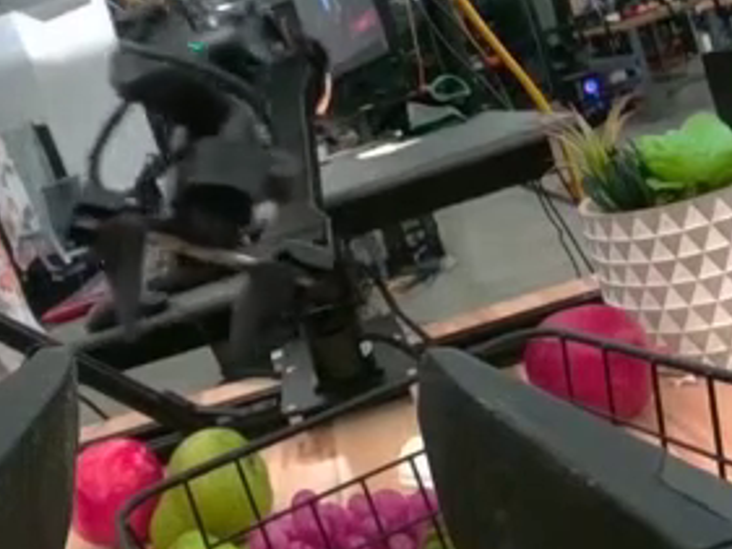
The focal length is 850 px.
the spot at pixel (x=199, y=261) further than 900 mm from cam
(yes/no)
No.
What depth does the camera see the spot at pixel (x=303, y=271) at? Answer in a sentence.
It's about 597 mm away.
The spot at pixel (x=342, y=162) — depth? Answer in a sentence.
It's about 1361 mm away.
I'm wondering how far the spot at pixel (x=577, y=461) is from the spot at pixel (x=303, y=271). Tell me briefly.
~522 mm
checking depth order, the spot at pixel (x=577, y=461) or the spot at pixel (x=298, y=526) nearer the camera? Answer in a sentence.
That's the spot at pixel (x=577, y=461).
Give me the range from the camera to the spot at pixel (x=95, y=230). Tell me briefly.
Depth: 534 mm.
How far away does the spot at pixel (x=358, y=305) sit from the point where this was shot? Answer in a sentence.
That's 790 mm.
